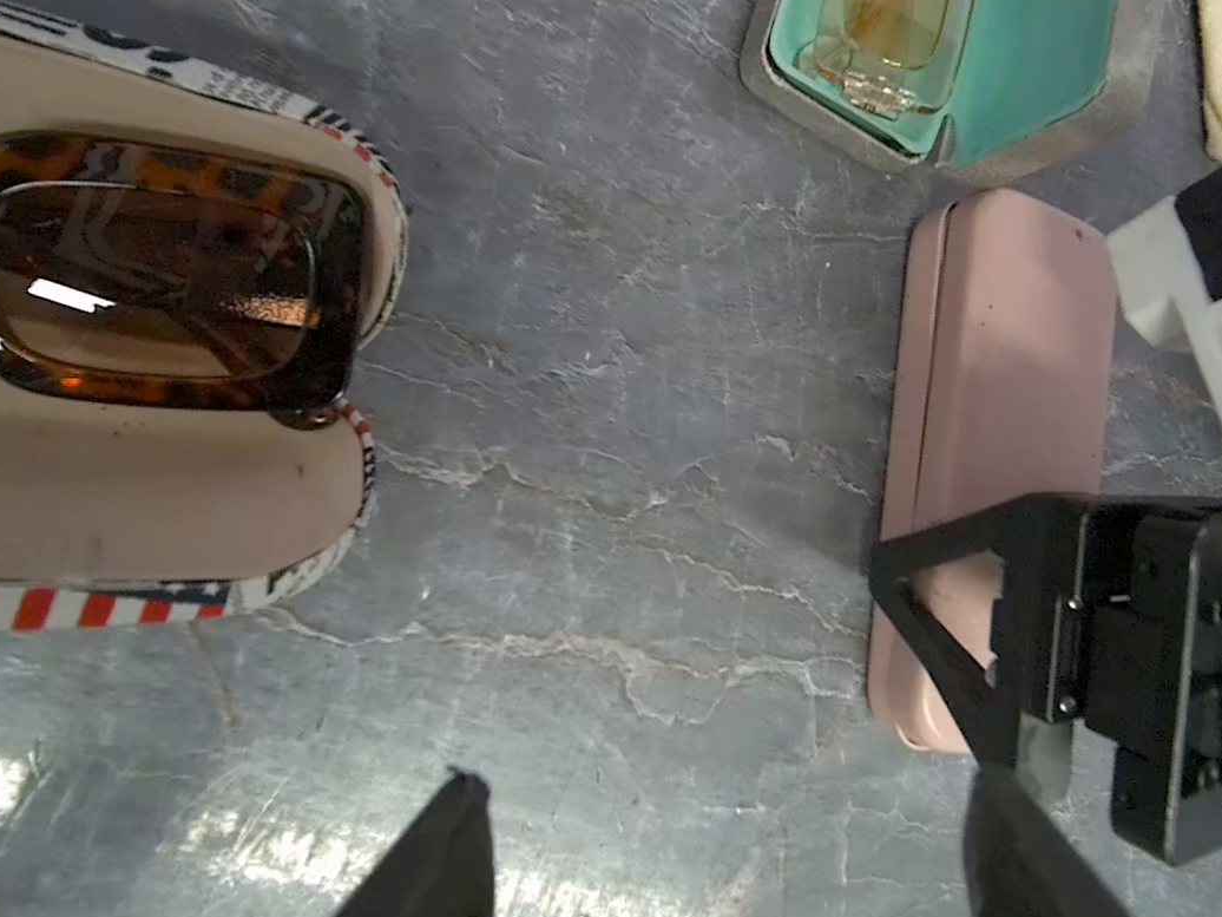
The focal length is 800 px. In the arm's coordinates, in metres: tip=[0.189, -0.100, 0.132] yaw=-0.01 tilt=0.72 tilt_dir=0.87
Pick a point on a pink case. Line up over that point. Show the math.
Pink case: pixel (1012, 292)
Going straight down, the gripper lands at: (475, 611)
Error right in the image: about 0.153 m
Error up in the image: about 0.082 m
Image right, in the arm's axes = (cos(yaw), sin(yaw)) = (cos(-0.01), sin(-0.01)) = (1.000, -0.010)
Image up, in the arm's axes = (-sin(yaw), cos(yaw)) = (0.010, 1.000)
Move = error right * image right + error up * image up = 0.153 * (1.000, -0.010) + 0.082 * (0.010, 1.000) = (0.154, 0.080) m
Target = tip + move = (0.189, -0.100) + (0.154, 0.080) = (0.343, -0.020) m
Length of the move = sqrt(0.154^2 + 0.080^2) = 0.174 m
Lined up to begin with (within 0.02 m)? 0.174 >= 0.02, so no
